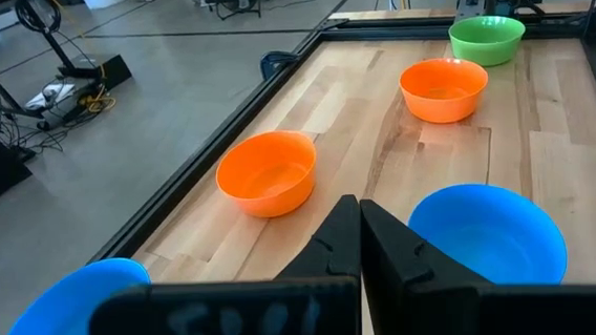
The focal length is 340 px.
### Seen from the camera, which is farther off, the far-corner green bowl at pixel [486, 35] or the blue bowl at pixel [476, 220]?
The far-corner green bowl

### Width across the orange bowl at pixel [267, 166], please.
Approximately 4.6 inches

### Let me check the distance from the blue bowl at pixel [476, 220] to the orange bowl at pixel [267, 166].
Approximately 10.3 inches

